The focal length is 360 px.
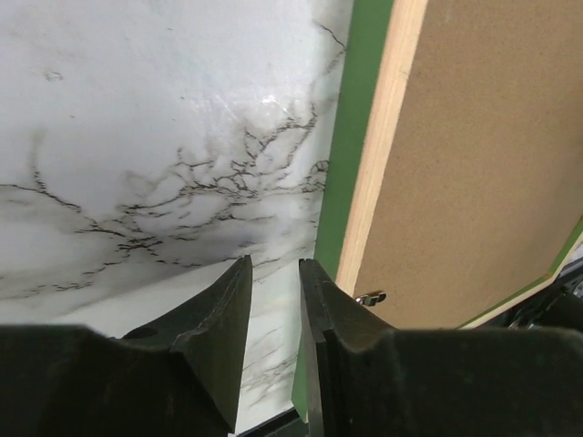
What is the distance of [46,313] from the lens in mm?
126

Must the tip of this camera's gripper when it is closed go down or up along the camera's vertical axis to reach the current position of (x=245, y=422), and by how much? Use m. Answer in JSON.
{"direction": "down", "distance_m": 0.121}

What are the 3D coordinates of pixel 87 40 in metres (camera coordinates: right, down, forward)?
(-0.053, -0.047, 0.091)

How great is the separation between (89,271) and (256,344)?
0.10 meters

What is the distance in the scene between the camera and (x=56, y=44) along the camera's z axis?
0.09 m

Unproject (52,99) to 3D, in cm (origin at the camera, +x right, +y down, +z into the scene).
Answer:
(-6.5, -3.3, 9.4)

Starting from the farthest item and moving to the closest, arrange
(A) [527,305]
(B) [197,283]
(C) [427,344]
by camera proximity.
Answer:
(A) [527,305] → (B) [197,283] → (C) [427,344]

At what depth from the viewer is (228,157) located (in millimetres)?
130

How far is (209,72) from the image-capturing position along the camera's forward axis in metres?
0.11

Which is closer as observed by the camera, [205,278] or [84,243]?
[84,243]

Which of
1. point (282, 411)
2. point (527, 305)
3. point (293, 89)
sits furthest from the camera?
point (527, 305)

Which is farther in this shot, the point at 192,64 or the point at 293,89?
the point at 293,89

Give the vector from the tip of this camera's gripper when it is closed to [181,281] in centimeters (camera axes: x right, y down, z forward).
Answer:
(-4.1, 0.6, 0.1)

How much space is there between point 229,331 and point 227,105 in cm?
7.4

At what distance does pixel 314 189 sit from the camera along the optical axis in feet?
0.53

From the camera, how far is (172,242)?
0.14 m

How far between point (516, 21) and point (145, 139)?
167mm

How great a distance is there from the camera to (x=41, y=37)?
8.7 centimetres

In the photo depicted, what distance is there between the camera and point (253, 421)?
25.1cm

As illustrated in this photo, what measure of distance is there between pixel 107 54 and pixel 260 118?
5.2 cm

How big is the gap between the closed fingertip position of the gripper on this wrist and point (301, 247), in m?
0.03

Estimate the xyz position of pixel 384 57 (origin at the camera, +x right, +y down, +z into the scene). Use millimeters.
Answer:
(31, -56, 120)

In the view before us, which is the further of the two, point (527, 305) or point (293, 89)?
point (527, 305)

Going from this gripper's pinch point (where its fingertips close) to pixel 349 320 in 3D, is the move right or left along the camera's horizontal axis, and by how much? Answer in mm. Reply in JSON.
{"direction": "right", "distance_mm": 19}

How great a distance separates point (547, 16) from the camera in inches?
6.63

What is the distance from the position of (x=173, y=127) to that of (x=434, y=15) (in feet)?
0.35

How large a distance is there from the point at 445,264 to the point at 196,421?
0.21 m
